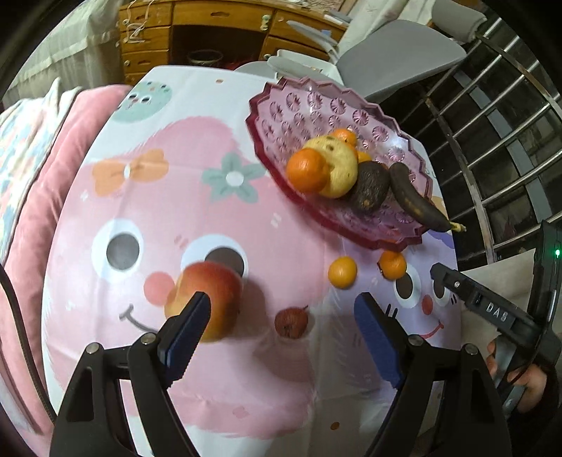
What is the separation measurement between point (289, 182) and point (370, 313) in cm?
14.3

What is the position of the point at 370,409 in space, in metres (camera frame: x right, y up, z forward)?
(0.119, -0.223, 0.198)

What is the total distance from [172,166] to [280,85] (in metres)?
0.175

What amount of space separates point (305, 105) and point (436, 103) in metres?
0.619

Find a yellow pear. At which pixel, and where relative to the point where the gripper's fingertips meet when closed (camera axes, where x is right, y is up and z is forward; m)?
[339, 165], offset (0.062, 0.112, 0.082)

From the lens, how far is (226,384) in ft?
0.567

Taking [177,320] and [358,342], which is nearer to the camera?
[177,320]

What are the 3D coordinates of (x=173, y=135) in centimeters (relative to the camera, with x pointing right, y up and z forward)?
(-14.3, 13.8, 24.2)

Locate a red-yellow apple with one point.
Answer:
(223,296)

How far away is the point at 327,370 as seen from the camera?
0.671 feet

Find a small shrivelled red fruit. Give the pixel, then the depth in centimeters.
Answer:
[291, 322], 18.8 centimeters

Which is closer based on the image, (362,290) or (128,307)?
(128,307)

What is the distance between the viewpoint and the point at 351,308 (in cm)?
23.6

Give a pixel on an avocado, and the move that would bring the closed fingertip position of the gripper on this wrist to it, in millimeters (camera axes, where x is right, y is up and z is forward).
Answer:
[370, 190], offset (106, 92, 104)

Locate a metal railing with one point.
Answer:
[481, 114]

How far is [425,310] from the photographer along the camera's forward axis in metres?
0.271

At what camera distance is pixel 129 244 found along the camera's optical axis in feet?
0.613

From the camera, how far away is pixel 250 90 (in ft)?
1.028

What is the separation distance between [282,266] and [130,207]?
7.22 inches

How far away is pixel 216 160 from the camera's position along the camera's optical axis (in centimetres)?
24.8

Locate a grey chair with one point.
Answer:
(397, 52)

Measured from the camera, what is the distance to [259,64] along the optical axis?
2.249ft

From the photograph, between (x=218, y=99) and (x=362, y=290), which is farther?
(x=218, y=99)
